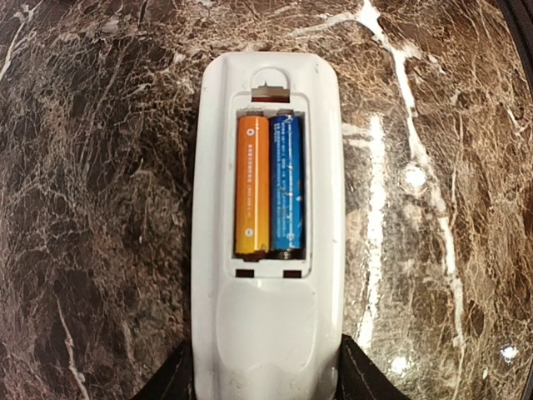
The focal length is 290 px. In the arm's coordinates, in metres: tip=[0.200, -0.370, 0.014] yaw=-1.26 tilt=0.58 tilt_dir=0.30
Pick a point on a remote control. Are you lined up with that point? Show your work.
Remote control: pixel (266, 317)
Where the gripper would land: (266, 352)
Gap right in the image ≈ -0.001 m
Gap up in the image ≈ 0.018 m
Image right, in the arm's axes = (cos(yaw), sin(yaw)) = (cos(-1.26), sin(-1.26)) = (0.306, -0.952)
Image up, in the arm's axes = (-sin(yaw), cos(yaw)) = (0.952, 0.306)
Move = gap right * image right + gap up * image up = -0.001 * (0.306, -0.952) + 0.018 * (0.952, 0.306) = (0.017, 0.006) m
New position = tip + move = (0.200, -0.370) + (0.017, 0.006) = (0.217, -0.364) m
Length of the move = sqrt(0.017^2 + 0.006^2) = 0.018 m
Lined up (within 0.02 m)? 0.018 < 0.02, so yes
